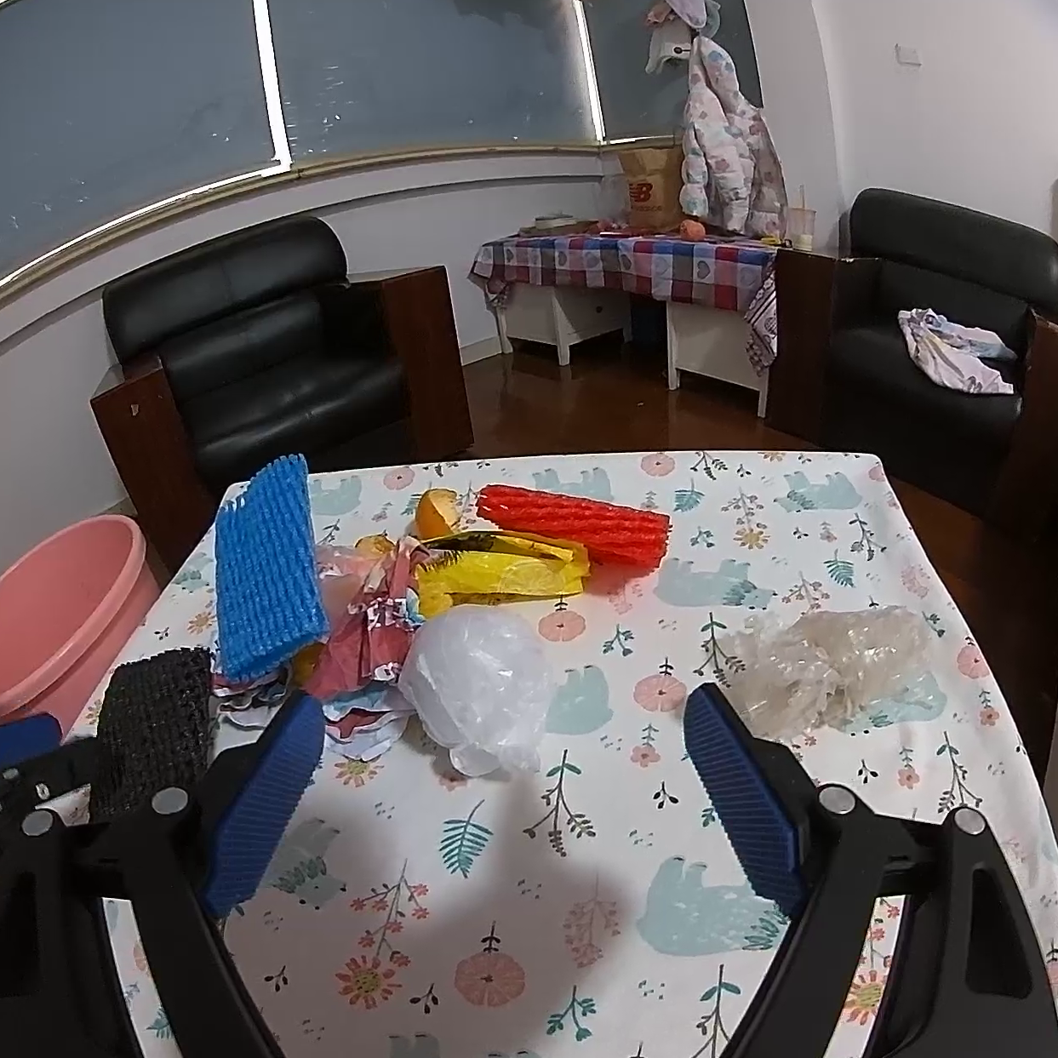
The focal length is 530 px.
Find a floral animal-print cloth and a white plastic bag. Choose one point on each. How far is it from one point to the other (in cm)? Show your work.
Floral animal-print cloth: at (587, 883), depth ~ 15.2 cm
White plastic bag: at (477, 679), depth ~ 17.7 cm
Offset in the image plane ~ 7.9 cm
Depth offset = 17.7 - 15.2 = 2.5 cm
Distance = sqrt(offset in the image plane**2 + depth offset**2) = sqrt(7.9**2 + 2.5**2) = 8.3 cm
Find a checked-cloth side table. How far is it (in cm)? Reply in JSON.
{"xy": [621, 254], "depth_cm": 148.3}
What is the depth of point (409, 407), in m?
1.271
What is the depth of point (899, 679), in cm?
16.2
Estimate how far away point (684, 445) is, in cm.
137.7
